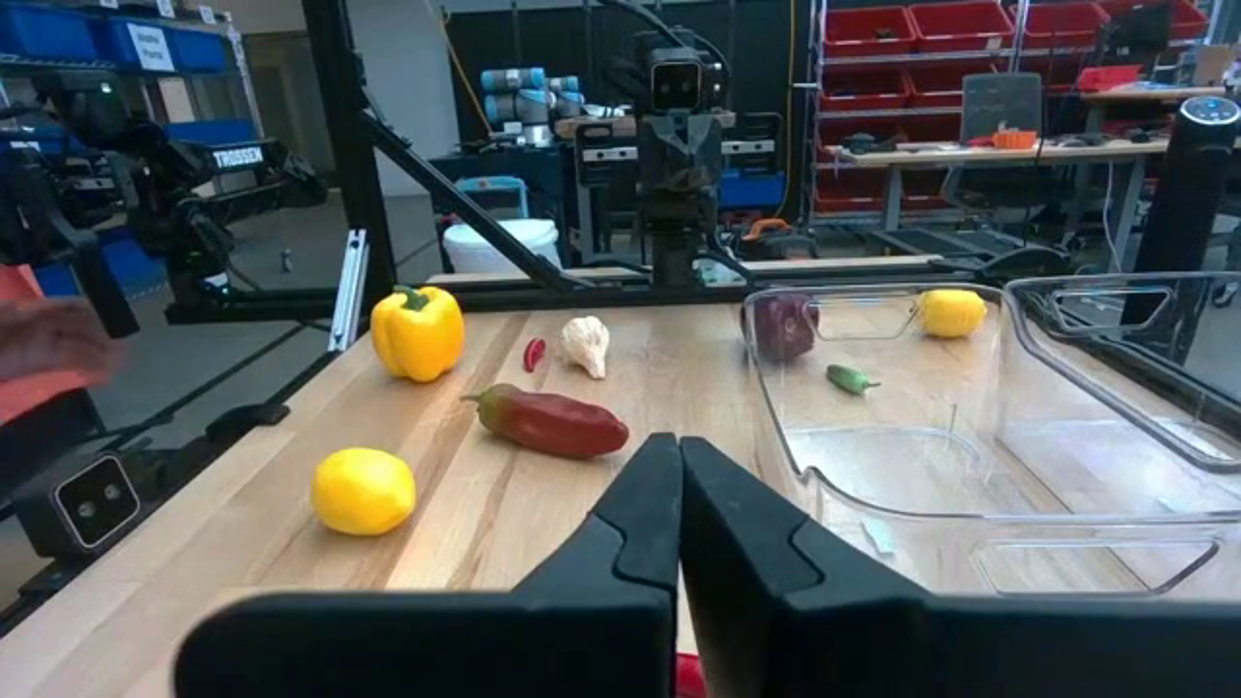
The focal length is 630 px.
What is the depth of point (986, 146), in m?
3.19
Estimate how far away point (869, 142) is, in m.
3.38
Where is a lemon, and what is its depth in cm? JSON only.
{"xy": [363, 495], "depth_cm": 35.6}
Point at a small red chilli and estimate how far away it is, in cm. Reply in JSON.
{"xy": [536, 348], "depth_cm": 62.5}
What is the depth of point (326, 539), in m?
0.38
